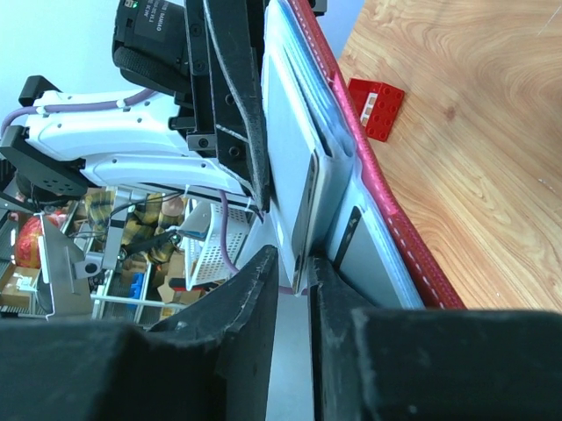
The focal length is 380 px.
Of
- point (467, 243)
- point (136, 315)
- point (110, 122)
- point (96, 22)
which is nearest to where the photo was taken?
point (467, 243)

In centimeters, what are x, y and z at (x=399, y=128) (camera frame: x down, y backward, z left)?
(-9.5, -42.8, -13.9)

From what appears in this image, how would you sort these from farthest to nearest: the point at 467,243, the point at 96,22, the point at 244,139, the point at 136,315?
the point at 136,315 → the point at 96,22 → the point at 467,243 → the point at 244,139

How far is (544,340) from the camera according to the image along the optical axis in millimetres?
31

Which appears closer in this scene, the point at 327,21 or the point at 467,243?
the point at 467,243

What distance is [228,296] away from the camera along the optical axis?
93mm

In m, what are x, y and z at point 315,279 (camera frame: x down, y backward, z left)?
(0.019, -0.105, -0.010)

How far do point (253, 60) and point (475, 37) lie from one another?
0.880 ft

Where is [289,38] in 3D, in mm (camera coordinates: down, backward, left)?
(-54, -118, -3)

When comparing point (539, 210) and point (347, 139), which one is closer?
point (347, 139)

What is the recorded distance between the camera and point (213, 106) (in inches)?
8.33

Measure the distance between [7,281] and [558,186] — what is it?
5042 mm

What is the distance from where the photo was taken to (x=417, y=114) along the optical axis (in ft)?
1.32

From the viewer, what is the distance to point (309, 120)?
0.357 ft

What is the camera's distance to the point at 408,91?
16.77 inches

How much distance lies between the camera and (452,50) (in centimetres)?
36.7

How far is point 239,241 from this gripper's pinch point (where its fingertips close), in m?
0.83

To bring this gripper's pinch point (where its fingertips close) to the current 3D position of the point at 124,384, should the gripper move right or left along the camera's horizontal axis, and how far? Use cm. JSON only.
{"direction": "left", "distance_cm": 2.1}

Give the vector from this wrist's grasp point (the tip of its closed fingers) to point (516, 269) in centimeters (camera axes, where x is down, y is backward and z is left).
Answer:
(2.5, -10.5, -16.2)

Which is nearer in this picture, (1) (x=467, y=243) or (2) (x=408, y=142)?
(1) (x=467, y=243)

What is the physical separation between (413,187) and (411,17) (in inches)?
9.07

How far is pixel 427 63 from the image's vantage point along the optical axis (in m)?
0.40

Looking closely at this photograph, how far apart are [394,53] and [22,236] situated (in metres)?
4.98

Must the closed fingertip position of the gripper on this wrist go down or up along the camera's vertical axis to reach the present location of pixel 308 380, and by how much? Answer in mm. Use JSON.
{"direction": "down", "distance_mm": 208}

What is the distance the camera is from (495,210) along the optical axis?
281 millimetres

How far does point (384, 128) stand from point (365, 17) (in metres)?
0.25

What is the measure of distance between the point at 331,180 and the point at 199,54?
141mm
